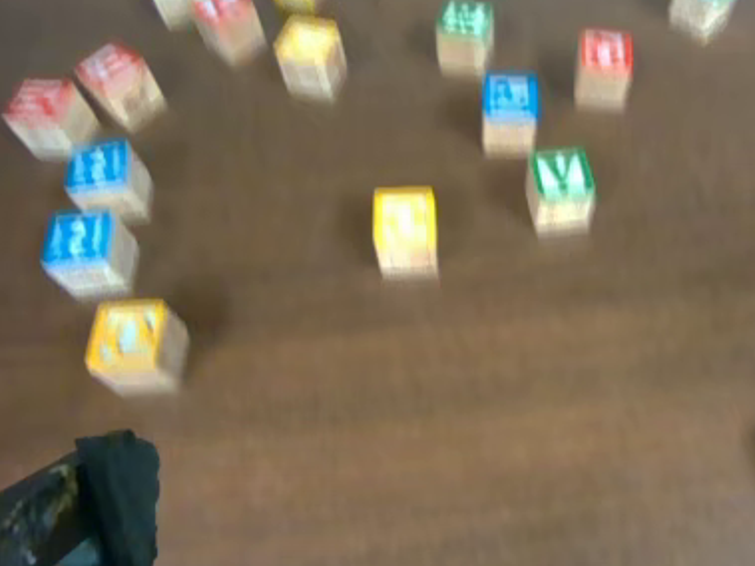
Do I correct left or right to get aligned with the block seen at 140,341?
Left
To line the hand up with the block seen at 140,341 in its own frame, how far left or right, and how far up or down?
Left by 15.0 cm, then down by 9.9 cm
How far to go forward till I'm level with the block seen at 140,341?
16.8 cm
